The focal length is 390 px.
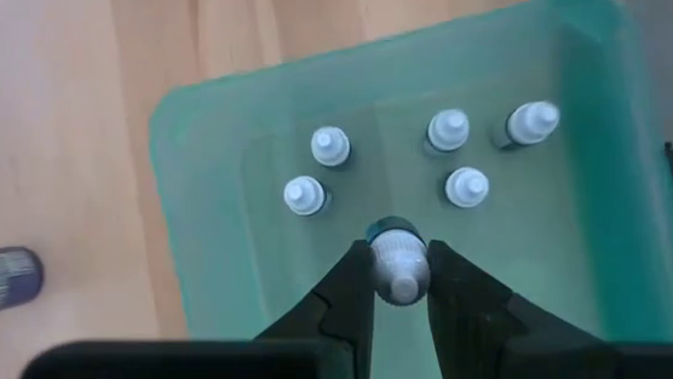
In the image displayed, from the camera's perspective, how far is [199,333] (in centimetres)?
22.0

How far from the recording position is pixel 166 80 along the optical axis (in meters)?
0.23

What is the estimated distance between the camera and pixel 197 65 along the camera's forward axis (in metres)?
0.23

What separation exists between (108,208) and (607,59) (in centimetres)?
25.5

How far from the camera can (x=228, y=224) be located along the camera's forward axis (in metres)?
0.22

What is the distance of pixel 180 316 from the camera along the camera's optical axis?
222 millimetres

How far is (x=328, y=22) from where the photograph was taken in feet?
0.71

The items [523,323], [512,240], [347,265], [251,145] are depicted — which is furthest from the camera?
[251,145]

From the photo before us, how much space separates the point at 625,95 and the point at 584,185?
0.191 ft

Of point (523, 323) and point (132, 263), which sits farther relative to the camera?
point (132, 263)

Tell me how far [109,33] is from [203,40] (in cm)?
5.7

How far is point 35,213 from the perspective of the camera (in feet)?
0.77

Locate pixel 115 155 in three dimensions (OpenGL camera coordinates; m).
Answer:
(-0.126, 0.019, -0.230)

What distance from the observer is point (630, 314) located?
171 mm

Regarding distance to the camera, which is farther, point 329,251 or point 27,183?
point 27,183

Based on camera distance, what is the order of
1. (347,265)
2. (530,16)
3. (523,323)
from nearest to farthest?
1. (523,323)
2. (347,265)
3. (530,16)

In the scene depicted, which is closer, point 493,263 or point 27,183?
point 493,263

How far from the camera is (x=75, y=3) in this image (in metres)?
0.24

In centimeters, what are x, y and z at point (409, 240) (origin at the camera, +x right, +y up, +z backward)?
(1.9, -1.3, -10.1)

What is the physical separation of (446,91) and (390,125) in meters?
0.03

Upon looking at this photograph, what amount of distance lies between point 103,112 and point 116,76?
22mm

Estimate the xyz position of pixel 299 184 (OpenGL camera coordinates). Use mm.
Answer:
(-16, 2, -173)

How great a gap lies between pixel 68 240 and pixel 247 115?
0.417 ft
